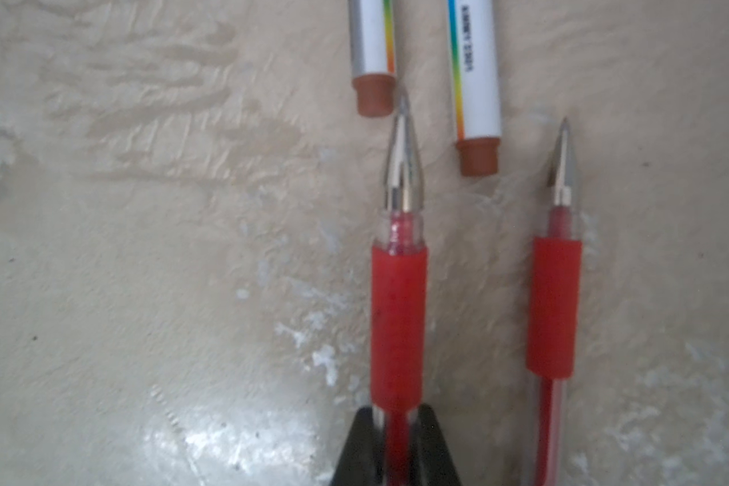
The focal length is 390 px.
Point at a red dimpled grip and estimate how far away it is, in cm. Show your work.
Pixel: (557, 255)
Endpoints: (549, 378), (558, 238)
Size in the image = √((558 - 549)² + (378 - 238)²) = 140 px
True size ≈ 3.0 cm
Depth = focal length · true size / size in the image = 390 · 3.0 / 140 = 8.4 cm
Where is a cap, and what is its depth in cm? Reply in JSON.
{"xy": [374, 86], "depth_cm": 9.0}
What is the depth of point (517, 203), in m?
0.096
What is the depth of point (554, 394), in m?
0.090
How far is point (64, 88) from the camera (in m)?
0.106
